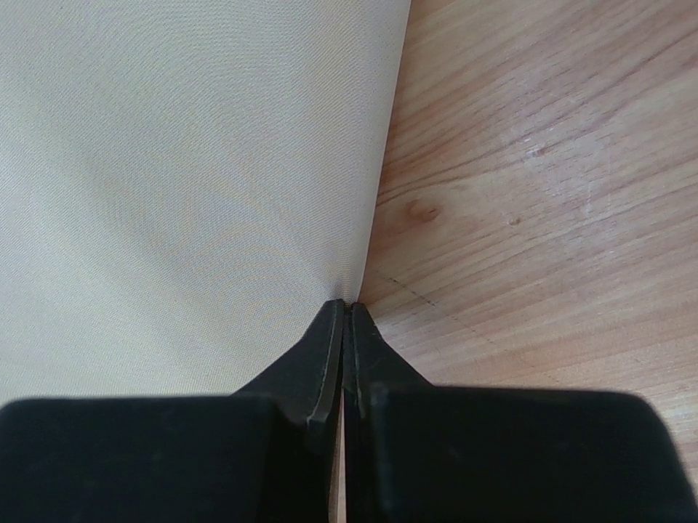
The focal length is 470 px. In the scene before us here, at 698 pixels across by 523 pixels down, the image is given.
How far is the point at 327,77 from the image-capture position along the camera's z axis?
11.9 cm

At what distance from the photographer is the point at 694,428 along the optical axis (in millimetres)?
151

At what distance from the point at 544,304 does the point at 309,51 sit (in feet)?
0.319

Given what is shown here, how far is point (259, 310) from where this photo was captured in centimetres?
15.9

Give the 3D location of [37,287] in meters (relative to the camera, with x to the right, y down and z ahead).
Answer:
(-0.116, 0.010, 0.172)

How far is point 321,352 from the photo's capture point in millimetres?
100

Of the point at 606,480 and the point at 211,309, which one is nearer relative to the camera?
the point at 606,480

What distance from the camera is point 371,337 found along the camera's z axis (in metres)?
0.110

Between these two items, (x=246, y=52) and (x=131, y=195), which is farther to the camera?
(x=131, y=195)

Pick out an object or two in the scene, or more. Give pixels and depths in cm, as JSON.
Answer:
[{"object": "napkin", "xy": [124, 186], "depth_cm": 14.5}]

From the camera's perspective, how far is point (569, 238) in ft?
0.423

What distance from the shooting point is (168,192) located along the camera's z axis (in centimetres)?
14.4

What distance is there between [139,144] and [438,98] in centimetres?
8.7

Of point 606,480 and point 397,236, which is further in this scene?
point 397,236

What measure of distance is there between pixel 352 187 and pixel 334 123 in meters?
0.018

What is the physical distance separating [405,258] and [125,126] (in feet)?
0.299

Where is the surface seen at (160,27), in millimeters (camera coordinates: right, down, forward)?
(-49, -61, 121)

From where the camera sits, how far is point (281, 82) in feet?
0.400
